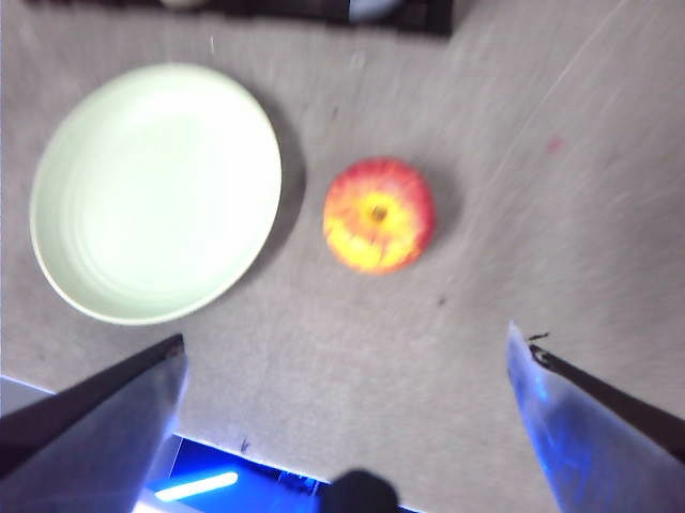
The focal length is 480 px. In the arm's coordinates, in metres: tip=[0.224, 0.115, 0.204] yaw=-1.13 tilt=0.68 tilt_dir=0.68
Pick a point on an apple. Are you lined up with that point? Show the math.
Apple: at (379, 208)
Spot straight below the gripper: (402, 377)
Gap right in the image ≈ -0.007 m
Gap up in the image ≈ 0.094 m
Image right, in the arm's axes = (cos(yaw), sin(yaw)) = (cos(-1.13), sin(-1.13)) = (0.427, -0.904)
Image up, in the arm's axes = (-sin(yaw), cos(yaw)) = (0.904, 0.427)
Move = gap right × image right + gap up × image up = -0.007 × (0.427, -0.904) + 0.094 × (0.904, 0.427) = (0.082, 0.046) m
New position = tip + move = (0.224, 0.115) + (0.082, 0.046) = (0.306, 0.161) m
Distance to move = √(0.082² + 0.046²) = 0.094 m
Lined up (within 0.02 m)? 0.094 ≥ 0.02, so no
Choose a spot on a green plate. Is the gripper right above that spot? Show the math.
Green plate: at (157, 182)
Spot straight below the gripper: (402, 377)
Gap right in the image ≈ -0.190 m
Gap up in the image ≈ 0.150 m
Image right, in the arm's axes = (cos(yaw), sin(yaw)) = (cos(-1.13), sin(-1.13)) = (0.427, -0.904)
Image up, in the arm's axes = (-sin(yaw), cos(yaw)) = (0.904, 0.427)
Move = gap right × image right + gap up × image up = -0.190 × (0.427, -0.904) + 0.150 × (0.904, 0.427) = (0.054, 0.236) m
New position = tip + move = (0.224, 0.115) + (0.054, 0.236) = (0.278, 0.351) m
Distance to move = √(0.054² + 0.236²) = 0.242 m
Lined up (within 0.02 m)? 0.242 ≥ 0.02, so no
